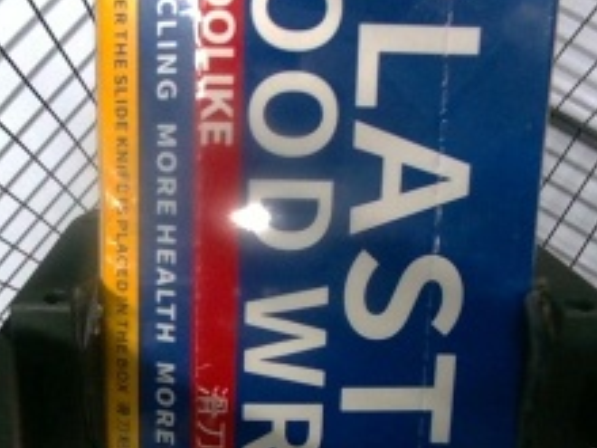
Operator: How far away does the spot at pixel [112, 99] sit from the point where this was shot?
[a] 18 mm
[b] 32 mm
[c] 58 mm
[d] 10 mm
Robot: c
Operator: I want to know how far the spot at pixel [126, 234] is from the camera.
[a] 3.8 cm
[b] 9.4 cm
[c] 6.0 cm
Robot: c
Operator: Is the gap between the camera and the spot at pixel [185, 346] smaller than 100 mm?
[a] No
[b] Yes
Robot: b
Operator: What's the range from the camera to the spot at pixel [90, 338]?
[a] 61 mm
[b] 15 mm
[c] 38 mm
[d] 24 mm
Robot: a
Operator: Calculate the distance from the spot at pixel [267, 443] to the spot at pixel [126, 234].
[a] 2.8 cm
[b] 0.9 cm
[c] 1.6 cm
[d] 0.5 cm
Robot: a
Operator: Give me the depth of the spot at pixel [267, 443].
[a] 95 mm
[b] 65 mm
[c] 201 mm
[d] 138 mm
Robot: b
